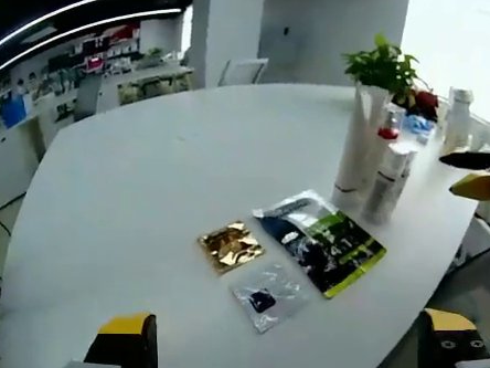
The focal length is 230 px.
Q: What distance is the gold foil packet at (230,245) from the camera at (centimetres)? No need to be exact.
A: 28
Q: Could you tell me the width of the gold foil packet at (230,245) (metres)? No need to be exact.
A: 0.06
